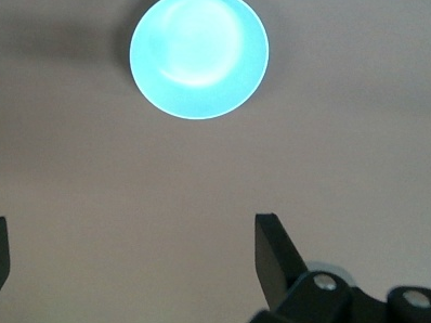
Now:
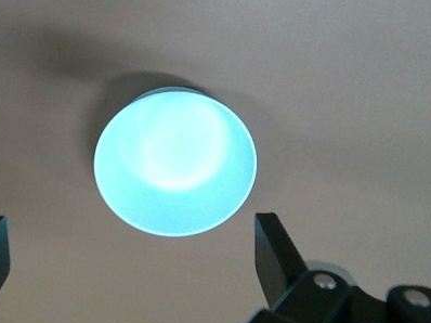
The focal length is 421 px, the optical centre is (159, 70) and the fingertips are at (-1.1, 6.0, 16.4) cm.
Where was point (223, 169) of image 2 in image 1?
[240, 62]
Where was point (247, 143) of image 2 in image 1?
[259, 33]
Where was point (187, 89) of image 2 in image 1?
out of view
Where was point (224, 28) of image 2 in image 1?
out of view
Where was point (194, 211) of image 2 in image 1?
[218, 100]
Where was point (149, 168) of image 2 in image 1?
[176, 69]
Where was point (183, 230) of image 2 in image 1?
[210, 113]
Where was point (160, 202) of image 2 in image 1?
[188, 95]
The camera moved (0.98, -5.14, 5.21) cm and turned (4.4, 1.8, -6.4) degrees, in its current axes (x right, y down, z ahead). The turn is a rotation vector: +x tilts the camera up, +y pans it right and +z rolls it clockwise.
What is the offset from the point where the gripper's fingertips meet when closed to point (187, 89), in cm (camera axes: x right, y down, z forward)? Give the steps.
Match in image 1: out of view, so can't triangulate
Depth ≈ 32.7 cm
Right of the camera = (x - centre x) * depth / focal length = (187 - 159) * 32.7 / 421 = 2.2 cm
Down from the camera = (y - centre y) * depth / focal length = (89 - 70) * 32.7 / 421 = 1.5 cm
Offset = (right, down, depth) - fingertips = (2.2, 1.5, 32.7) - (-1.1, 6.0, 16.4) = (3.3, -4.5, 16.3) cm
Is that point where the fingertips would close? no
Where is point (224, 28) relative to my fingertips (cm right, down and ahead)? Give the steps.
Match in image 1: out of view, so can't triangulate
Depth ≈ 32.2 cm
Right of the camera = (x - centre x) * depth / focal length = (224 - 159) * 32.2 / 421 = 5.0 cm
Down from the camera = (y - centre y) * depth / focal length = (28 - 70) * 32.2 / 421 = -3.2 cm
Offset = (right, down, depth) - fingertips = (5.0, -3.2, 32.2) - (-1.1, 6.0, 16.4) = (6.1, -9.2, 15.8) cm
Is that point where the fingertips would close? no
